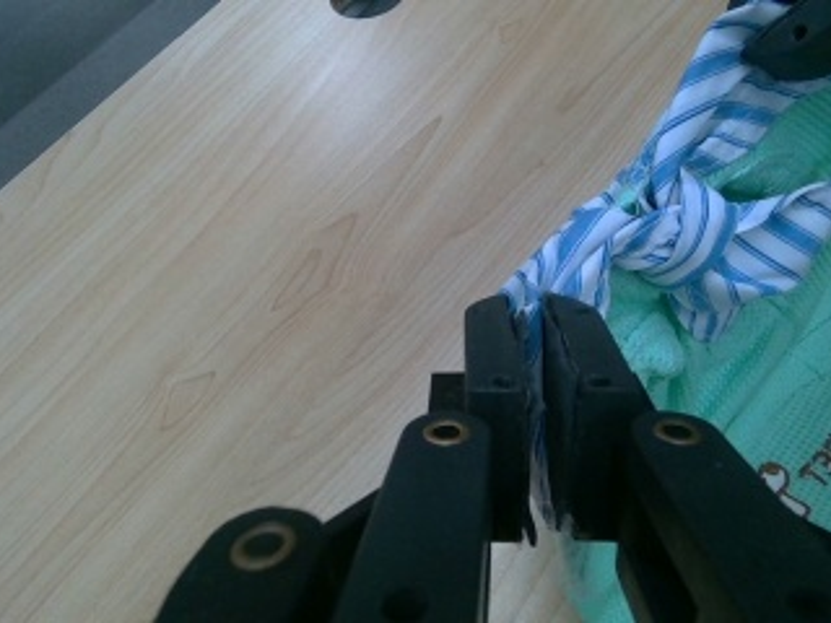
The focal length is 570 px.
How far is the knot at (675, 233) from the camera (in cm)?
10.7
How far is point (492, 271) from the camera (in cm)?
25.7
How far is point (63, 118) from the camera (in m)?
1.112
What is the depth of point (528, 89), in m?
0.300
